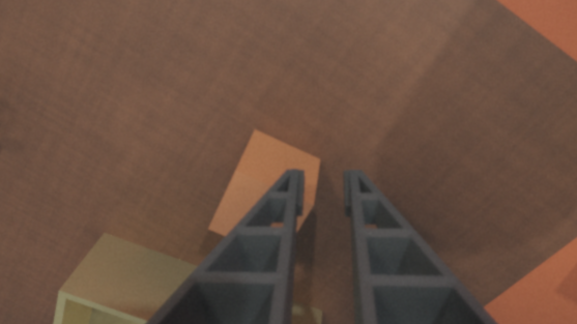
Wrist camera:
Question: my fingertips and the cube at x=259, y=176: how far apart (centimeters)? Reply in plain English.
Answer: Distance is 2.3 centimetres.

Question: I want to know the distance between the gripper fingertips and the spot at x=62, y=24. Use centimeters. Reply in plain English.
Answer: 11.3 centimetres from the fingertips.

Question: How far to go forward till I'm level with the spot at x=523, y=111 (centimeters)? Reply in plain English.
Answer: Close to 2.7 centimetres.

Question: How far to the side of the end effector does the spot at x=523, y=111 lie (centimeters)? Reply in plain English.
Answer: Should be 7.4 centimetres right.

